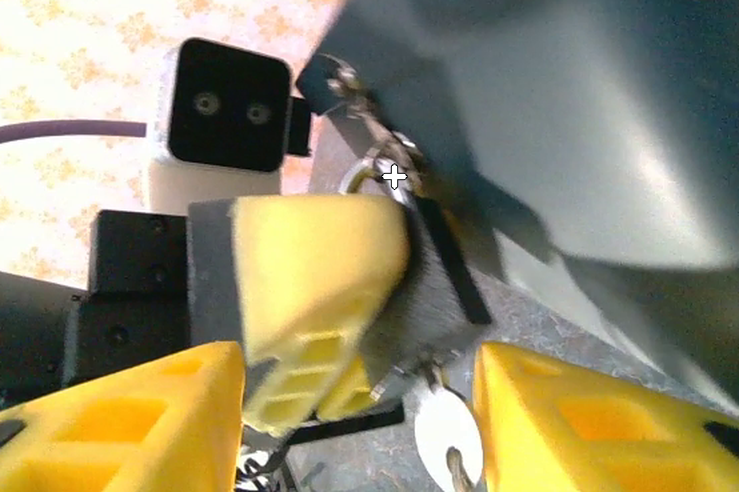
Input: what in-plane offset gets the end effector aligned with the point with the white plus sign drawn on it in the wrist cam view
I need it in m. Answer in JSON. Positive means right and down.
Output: {"right_m": 0.01, "down_m": -0.02}
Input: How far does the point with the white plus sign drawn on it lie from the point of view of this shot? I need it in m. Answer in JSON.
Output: {"result_m": 0.11}
